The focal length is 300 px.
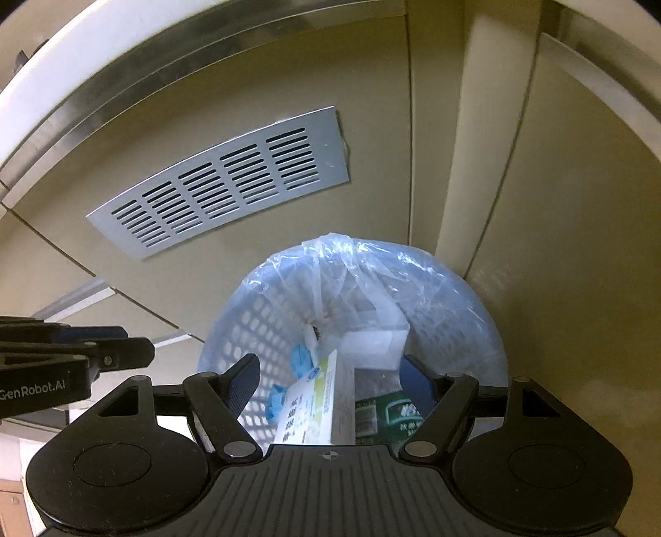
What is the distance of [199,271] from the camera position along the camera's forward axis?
0.323m

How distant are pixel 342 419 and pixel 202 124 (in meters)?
0.229

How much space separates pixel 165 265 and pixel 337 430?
9.42 inches

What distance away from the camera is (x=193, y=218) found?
10.03 inches

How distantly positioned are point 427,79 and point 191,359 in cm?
57.0

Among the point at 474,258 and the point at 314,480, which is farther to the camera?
the point at 474,258

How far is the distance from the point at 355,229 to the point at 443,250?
0.131 meters

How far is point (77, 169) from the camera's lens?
168mm

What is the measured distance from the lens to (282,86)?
171mm

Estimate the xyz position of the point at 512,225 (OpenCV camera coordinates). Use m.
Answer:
(0.140, -0.045, 0.199)

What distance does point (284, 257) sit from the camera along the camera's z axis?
0.260 m

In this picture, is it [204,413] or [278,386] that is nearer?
[204,413]

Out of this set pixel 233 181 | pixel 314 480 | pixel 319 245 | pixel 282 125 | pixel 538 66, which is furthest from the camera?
pixel 319 245

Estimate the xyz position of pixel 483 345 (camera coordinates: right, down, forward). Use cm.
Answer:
(11.8, 4.6, 20.7)

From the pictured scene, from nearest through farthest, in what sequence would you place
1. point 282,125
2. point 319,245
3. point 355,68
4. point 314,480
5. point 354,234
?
point 314,480 → point 355,68 → point 282,125 → point 319,245 → point 354,234

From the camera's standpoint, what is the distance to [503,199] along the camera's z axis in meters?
0.199

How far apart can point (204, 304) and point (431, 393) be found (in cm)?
34.7

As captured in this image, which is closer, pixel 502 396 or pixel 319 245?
pixel 502 396

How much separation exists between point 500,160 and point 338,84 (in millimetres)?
125

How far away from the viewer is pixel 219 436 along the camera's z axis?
6.1cm

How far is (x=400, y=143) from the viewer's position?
0.767 feet

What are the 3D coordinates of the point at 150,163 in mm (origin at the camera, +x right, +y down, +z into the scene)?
(-131, -91, 192)

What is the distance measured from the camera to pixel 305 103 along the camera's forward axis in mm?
187
